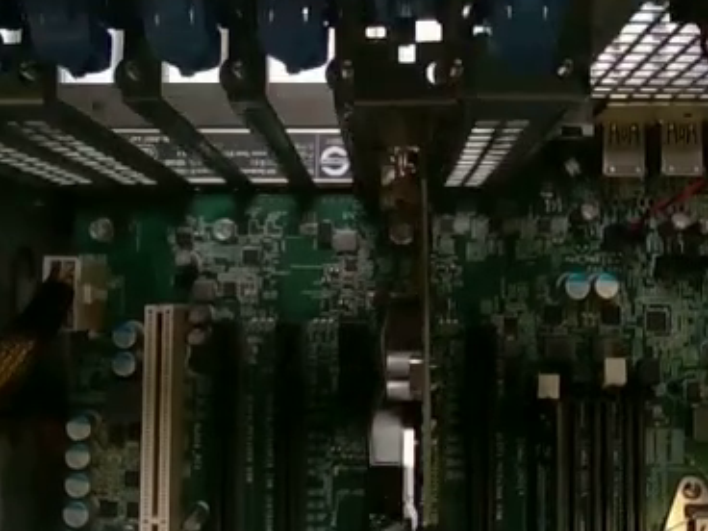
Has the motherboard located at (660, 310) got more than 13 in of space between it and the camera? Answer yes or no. No
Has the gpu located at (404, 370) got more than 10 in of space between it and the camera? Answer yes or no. No
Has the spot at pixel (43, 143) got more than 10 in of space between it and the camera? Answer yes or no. No
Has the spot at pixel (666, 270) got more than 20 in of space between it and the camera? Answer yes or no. No
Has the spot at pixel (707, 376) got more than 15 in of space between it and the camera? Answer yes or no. No
